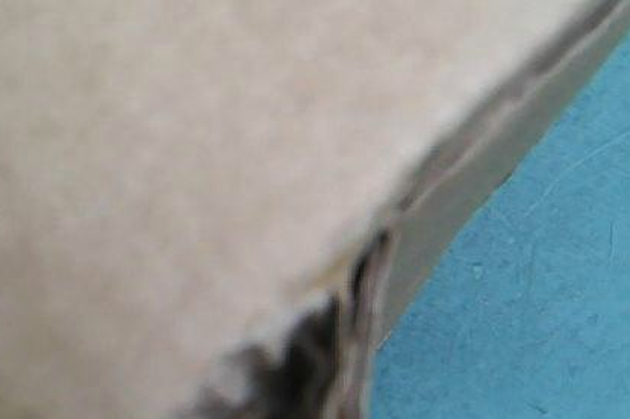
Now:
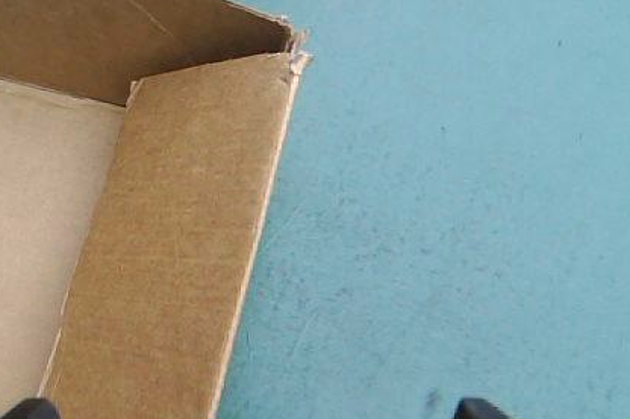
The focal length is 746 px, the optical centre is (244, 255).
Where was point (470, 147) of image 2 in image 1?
out of view
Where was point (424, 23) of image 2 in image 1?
out of view
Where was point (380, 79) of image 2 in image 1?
out of view
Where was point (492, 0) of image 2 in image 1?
out of view
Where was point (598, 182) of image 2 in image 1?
out of view
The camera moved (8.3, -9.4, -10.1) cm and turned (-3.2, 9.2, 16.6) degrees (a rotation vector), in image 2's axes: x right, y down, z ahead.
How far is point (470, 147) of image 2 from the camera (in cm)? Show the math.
Match in image 1: out of view, so can't triangulate
Depth ≈ 40.5 cm
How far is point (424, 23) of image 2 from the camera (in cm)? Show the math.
Match in image 1: out of view, so can't triangulate
Depth ≈ 42.0 cm
